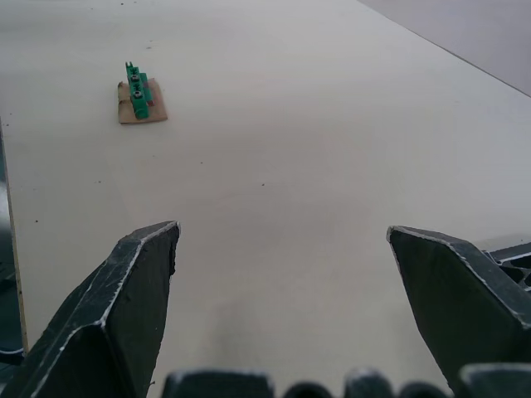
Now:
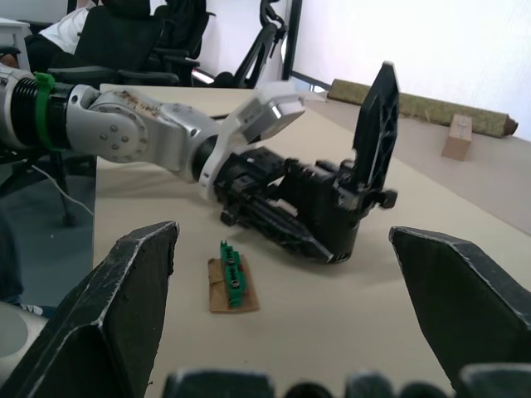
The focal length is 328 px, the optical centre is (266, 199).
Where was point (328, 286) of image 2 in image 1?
[234, 95]
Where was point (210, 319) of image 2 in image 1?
[118, 127]
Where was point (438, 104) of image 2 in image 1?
out of view
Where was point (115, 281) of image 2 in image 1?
on the gripper
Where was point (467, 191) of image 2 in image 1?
[397, 11]
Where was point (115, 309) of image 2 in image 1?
on the gripper
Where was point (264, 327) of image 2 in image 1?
[169, 129]
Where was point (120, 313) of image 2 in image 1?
on the gripper
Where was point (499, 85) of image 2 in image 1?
out of view
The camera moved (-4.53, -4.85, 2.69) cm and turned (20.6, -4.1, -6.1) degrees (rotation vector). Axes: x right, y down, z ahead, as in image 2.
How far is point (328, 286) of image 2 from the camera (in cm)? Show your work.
Same point in image 1: (234, 95)
Lens distortion: small
Corrected for the turn = (234, 95) rotated by (-20.6, 4.1, 6.1) degrees = (263, 215)
Disparity in y = 215 − 286 = -71 px
Pixels from centre = 215 − 199 = 16 px
Depth = (focal length × move down − pixels from centre × move ahead) ÷ disparity = (328 × (-4.85) − 16 × 2.69) ÷ (-71) = (-1590.8 − 43.04) ÷ (-71) = -1633.84 ÷ (-71) = 23.0 cm
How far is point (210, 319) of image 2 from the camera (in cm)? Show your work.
Same point in image 1: (118, 127)
Lens distortion: small
Corrected for the turn = (118, 127) rotated by (-20.6, 4.1, 6.1) degrees = (150, 233)
Disparity in y = 233 − 319 = -86 px
Pixels from centre = 233 − 199 = 34 px
Depth = (focal length × move down − pixels from centre × move ahead) ÷ disparity = (328 × (-4.85) − 34 × 2.69) ÷ (-86) = (-1590.8 − 91.46) ÷ (-86) = -1682.26 ÷ (-86) = 19.6 cm
